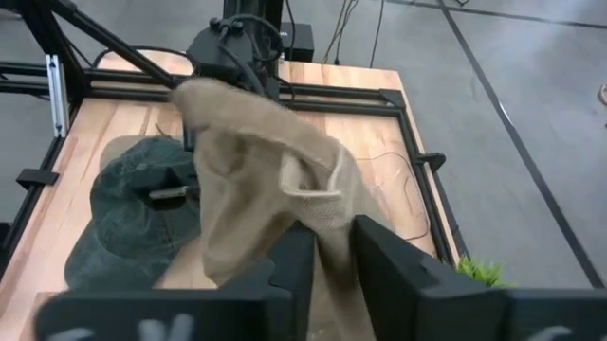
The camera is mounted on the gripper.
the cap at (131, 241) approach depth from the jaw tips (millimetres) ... 275
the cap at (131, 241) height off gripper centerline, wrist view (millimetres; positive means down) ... +187
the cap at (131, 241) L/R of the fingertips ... left
